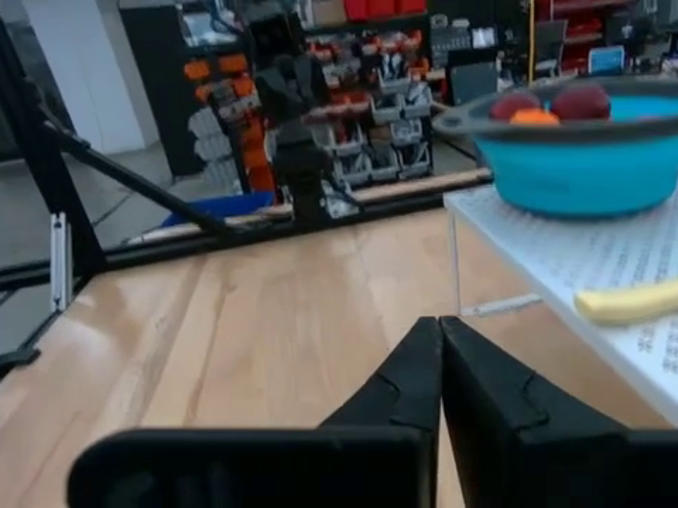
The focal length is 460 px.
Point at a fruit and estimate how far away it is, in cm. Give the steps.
Position in the image: (581, 103)
Opposite edges: (551, 103), (609, 101)
Apparent size = sqrt((609 - 551)**2 + (103 - 101)**2) = 58 px
Actual size ~ 4.4 cm
Distance from the camera = focal length * actual size / apparent size = 460 * 4.4 / 58 = 34.9 cm
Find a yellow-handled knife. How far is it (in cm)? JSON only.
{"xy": [629, 305], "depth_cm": 22.5}
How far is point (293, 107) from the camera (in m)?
0.484
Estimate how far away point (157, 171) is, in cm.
468.0
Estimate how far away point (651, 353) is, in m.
0.209
